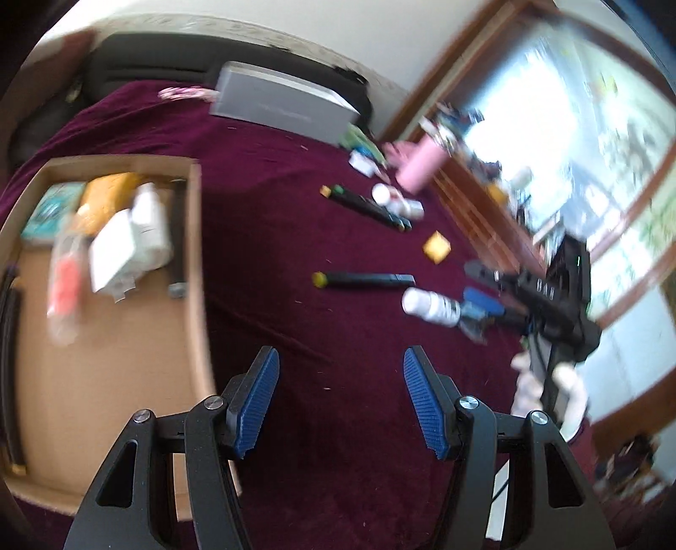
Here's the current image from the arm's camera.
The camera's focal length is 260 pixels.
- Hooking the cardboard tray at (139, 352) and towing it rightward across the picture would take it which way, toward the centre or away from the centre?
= toward the centre
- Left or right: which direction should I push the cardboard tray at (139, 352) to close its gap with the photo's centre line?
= right
